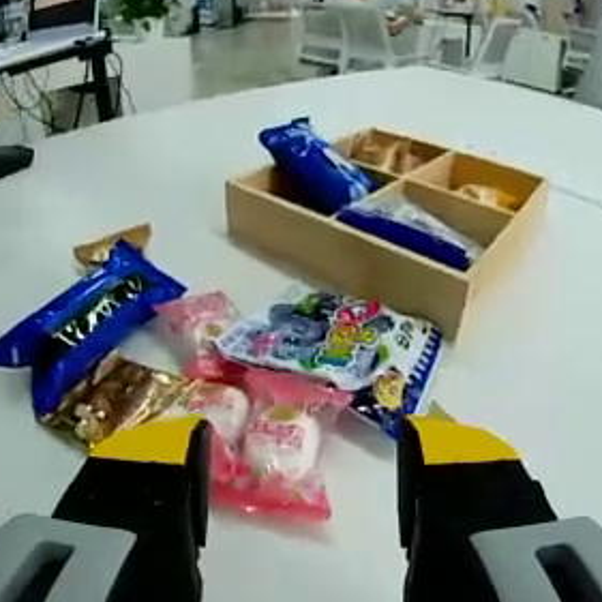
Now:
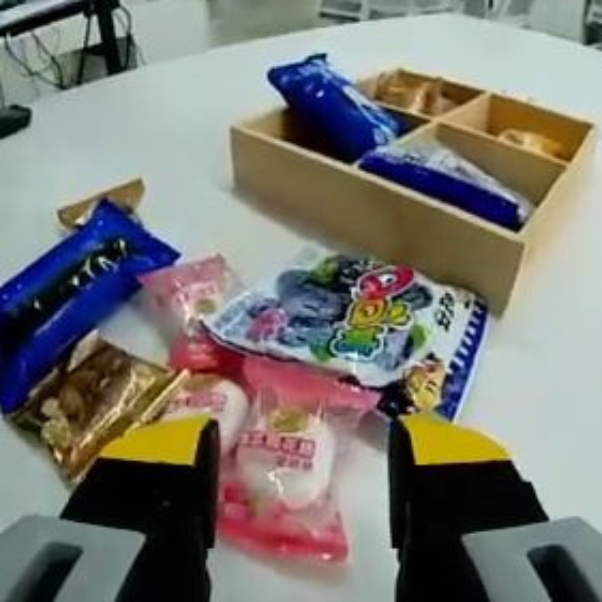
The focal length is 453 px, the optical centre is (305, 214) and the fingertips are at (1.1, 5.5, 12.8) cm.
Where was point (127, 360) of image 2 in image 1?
[147, 373]
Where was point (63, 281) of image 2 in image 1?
[90, 309]
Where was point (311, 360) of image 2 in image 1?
[300, 370]
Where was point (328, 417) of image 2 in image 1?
[314, 411]
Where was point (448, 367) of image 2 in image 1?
[408, 377]
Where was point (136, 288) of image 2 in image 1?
[151, 315]
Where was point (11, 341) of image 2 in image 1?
[49, 357]
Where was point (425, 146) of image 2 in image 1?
[392, 201]
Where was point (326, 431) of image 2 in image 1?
[312, 421]
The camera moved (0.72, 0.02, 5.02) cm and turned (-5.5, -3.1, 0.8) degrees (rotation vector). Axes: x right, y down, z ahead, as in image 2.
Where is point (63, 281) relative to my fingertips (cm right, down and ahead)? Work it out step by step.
In image 1: (90, 309)
Lens distortion: too large to triangulate
Depth ~ 18.3 cm
Right of the camera ~ -11.0 cm
Down from the camera ~ 3.1 cm
Offset = (right, down, depth) - fingertips = (-11.0, 3.1, 18.3) - (1.1, 5.5, 12.8) = (-12.1, -2.4, 5.5) cm
If I closed now, would that point be between the fingertips? no
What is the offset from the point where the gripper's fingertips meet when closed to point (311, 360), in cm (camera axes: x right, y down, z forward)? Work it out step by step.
In image 1: (300, 370)
Lens distortion: small
Without the rotation = (300, 370) rotated by (5.5, 3.1, -0.8) degrees = (326, 323)
Parallax in y = 323 - 360 = -37 px
Pixels from centre = 323 - 214 = 109 px
Depth = (focal length * move down - pixels from centre * move ahead) / parallax = (453 * 0.02 - 109 * 5.02) / (-37) = (9.06 - 547.18) / (-37) = -538.12 / (-37) = 14.5 cm
Right of the camera ~ 0.2 cm
Down from the camera ~ 4.9 cm
Offset = (right, down, depth) - fingertips = (0.2, 4.9, 14.5) - (1.1, 5.5, 12.8) = (-0.9, -0.6, 1.7) cm
If I closed now, would that point be between the fingertips? no
